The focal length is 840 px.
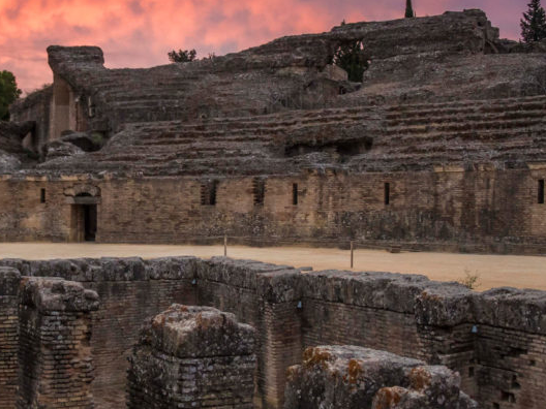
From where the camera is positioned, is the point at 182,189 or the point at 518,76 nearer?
the point at 182,189

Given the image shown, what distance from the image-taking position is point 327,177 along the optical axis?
20.0 meters

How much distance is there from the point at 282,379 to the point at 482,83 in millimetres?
18144

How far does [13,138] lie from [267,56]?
13.1 m

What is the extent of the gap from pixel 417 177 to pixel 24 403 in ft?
38.4

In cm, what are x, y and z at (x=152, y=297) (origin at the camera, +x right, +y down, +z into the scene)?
(-198, 154, 1374)

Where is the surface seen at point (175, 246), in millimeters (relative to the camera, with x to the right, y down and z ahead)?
(-2379, 1019, 20342)

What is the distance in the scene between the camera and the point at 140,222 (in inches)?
865

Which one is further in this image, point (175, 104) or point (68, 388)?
point (175, 104)

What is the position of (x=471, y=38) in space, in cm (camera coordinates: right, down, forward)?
(751, -633, 3304)

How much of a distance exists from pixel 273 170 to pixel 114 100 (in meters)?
13.4

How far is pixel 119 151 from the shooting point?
25064mm

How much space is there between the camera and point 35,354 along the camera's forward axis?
8.89 meters

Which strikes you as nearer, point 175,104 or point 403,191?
point 403,191

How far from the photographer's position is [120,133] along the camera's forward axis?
27.4 metres

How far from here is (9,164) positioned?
86.0 feet

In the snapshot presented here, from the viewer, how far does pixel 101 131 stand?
108ft

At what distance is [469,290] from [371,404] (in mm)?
4801

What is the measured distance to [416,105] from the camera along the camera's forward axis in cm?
2390

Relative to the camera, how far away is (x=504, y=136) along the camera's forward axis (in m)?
20.6

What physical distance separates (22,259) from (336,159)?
33.7 ft

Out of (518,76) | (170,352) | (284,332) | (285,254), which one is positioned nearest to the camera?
(170,352)

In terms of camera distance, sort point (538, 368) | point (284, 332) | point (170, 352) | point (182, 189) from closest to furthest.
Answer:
point (170, 352)
point (538, 368)
point (284, 332)
point (182, 189)
